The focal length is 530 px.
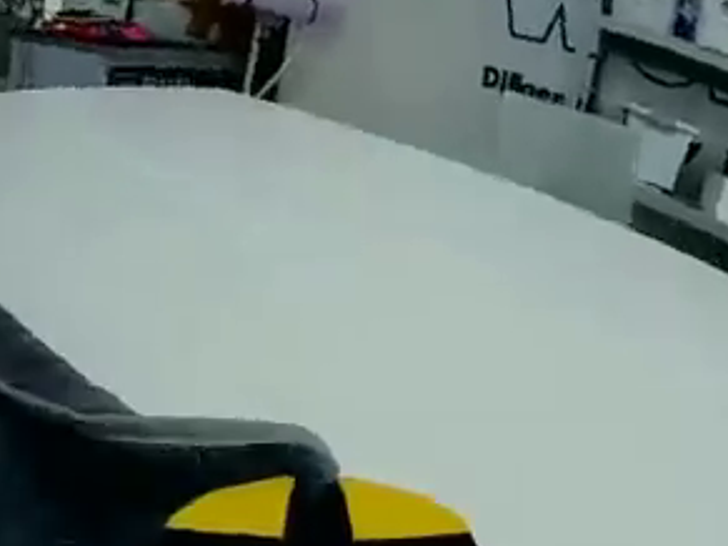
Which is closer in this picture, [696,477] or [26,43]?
[696,477]

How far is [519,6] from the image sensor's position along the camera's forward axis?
2273 mm

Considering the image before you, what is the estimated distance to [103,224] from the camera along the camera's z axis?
1.318ft

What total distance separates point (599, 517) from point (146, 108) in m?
0.91

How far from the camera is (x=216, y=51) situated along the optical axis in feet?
8.29

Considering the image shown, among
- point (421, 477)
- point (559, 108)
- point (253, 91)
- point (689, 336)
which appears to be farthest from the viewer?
point (253, 91)

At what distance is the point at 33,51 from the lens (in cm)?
214.3

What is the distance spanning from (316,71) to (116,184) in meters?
2.51

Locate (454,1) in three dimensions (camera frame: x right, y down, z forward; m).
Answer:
(0.483, -1.365, 2.402)

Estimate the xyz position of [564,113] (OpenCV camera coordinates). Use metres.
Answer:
(0.548, -0.417, 1.308)

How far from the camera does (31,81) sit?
2198 mm

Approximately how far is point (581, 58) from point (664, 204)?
0.93 meters

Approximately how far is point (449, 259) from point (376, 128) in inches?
93.37

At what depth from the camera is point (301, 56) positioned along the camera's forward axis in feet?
9.13

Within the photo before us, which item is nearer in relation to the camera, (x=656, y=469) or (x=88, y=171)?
(x=656, y=469)

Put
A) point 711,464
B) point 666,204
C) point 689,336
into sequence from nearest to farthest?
point 711,464, point 689,336, point 666,204

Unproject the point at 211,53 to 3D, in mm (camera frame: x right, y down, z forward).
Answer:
(-774, -1118, 2453)

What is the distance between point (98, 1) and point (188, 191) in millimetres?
2751

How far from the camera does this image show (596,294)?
1.725 ft

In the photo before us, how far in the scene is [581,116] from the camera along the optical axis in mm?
1319

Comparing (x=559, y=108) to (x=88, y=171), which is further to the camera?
(x=559, y=108)

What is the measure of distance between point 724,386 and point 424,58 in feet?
8.16

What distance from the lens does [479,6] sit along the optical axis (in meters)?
2.36
